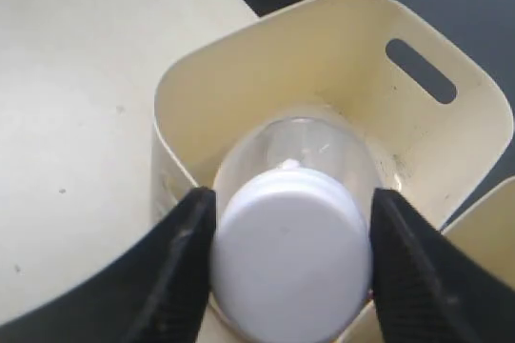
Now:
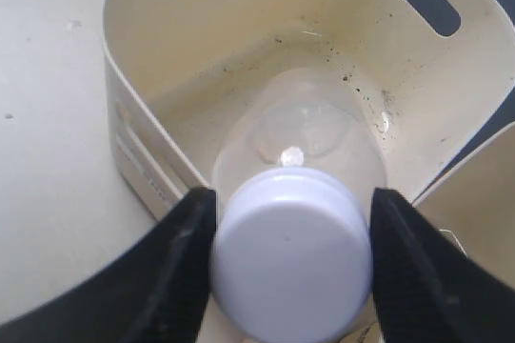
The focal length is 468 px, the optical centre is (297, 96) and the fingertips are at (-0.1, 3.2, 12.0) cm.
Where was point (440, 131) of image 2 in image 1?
[444, 189]
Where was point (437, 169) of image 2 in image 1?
[443, 220]
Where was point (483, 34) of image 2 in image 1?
[476, 102]
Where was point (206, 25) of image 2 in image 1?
[235, 103]
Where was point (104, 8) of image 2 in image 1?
[156, 92]
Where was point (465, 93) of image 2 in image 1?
[465, 154]
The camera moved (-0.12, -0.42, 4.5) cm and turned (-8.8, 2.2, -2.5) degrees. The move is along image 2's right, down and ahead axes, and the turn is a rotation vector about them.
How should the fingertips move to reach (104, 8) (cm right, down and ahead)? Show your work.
Match in image 1: (156, 92)
Lens distortion: small
Without the rotation = (156, 92) rotated by (8.8, -2.2, 2.5) degrees = (136, 12)
Shift in x = 136 - 104 = 32 px
Pixels from centre = 136 - 297 = -161 px
Depth = (focal length * move right - pixels from centre * move ahead) / shift = (468 * (-0.12) - (-161) * 4.5) / 32 = (-56.16 - (-724.5)) / 32 = 668.34 / 32 = 20.9 cm
Right of the camera = (x - centre x) * depth / focal length = (104 - 297) * 20.9 / 468 = -8.6 cm
Down from the camera = (y - centre y) * depth / focal length = (8 - 96) * 20.9 / 468 = -3.9 cm
Offset = (right, down, depth) - fingertips = (-8.6, -3.9, 20.9) - (-0.1, 3.2, 12.0) = (-8.5, -7.1, 8.9) cm
Is that point where the fingertips would close? no
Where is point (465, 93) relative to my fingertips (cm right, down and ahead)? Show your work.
Match in image 1: (465, 154)
Lens distortion: small
Without the rotation = (465, 154) rotated by (8.8, -2.2, 2.5) degrees = (443, 88)
Shift in x = 443 - 465 = -22 px
Pixels from centre = 443 - 297 = 146 px
Depth = (focal length * move right - pixels from centre * move ahead) / shift = (468 * (-0.12) - 146 * 4.5) / (-22) = (-56.16 - 657) / (-22) = -713.16 / (-22) = 32.4 cm
Right of the camera = (x - centre x) * depth / focal length = (465 - 297) * 32.4 / 468 = 11.6 cm
Down from the camera = (y - centre y) * depth / focal length = (93 - 96) * 32.4 / 468 = -0.2 cm
Offset = (right, down, depth) - fingertips = (11.6, -0.2, 32.4) - (-0.1, 3.2, 12.0) = (11.7, -3.4, 20.4) cm
Is that point where the fingertips would close? no
